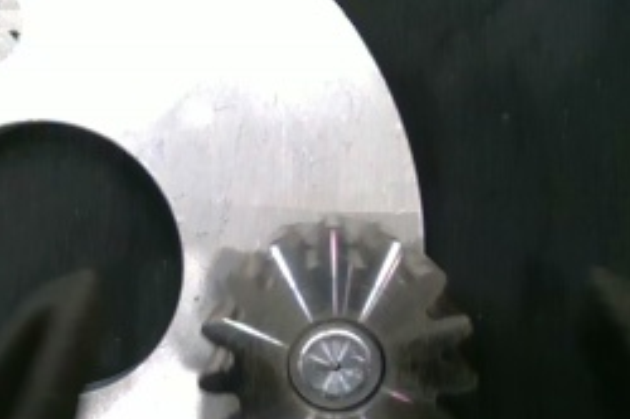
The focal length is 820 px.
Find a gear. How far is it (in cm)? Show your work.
Position in the image: (338, 331)
Edges: (215, 357), (457, 357)
Size in the image = 457 - 215 = 242 px
Real size ~ 3.8 cm
Depth = focal length * real size / size in the image = 820 * 3.8 / 242 = 12.9 cm
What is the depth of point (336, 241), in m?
0.12
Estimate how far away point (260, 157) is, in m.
0.14
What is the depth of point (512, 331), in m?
0.16
